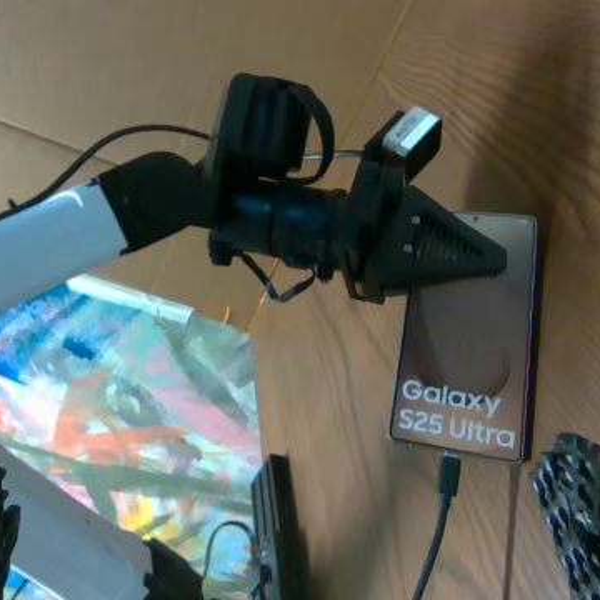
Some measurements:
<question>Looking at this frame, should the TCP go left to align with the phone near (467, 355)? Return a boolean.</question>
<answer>false</answer>
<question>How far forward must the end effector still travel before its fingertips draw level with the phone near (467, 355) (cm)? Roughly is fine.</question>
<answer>22 centimetres</answer>
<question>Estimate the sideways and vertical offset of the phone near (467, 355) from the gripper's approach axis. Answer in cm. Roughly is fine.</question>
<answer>right 13 centimetres / down 10 centimetres</answer>
